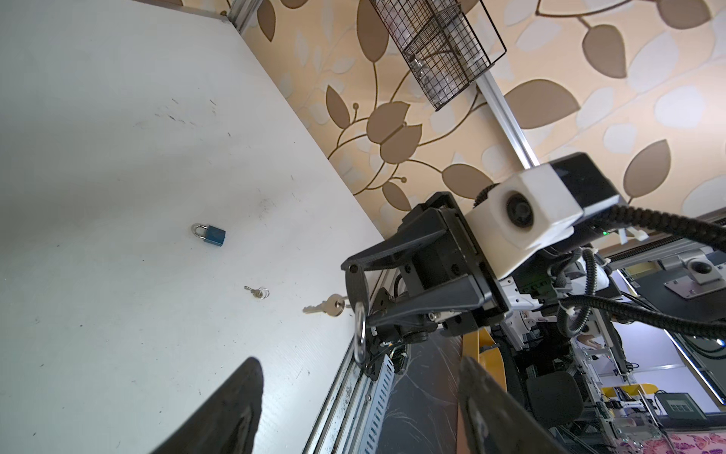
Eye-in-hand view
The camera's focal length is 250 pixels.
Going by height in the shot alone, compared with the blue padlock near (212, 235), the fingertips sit lower.
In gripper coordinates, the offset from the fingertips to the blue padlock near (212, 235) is 22.0cm left, 9.1cm down and 27.2cm forward.
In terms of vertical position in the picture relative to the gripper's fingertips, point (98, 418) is further down.
